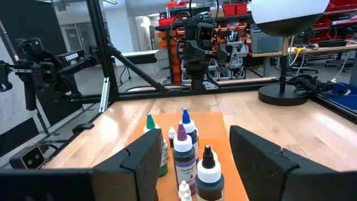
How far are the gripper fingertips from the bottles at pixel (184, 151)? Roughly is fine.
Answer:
About 0.16 metres.
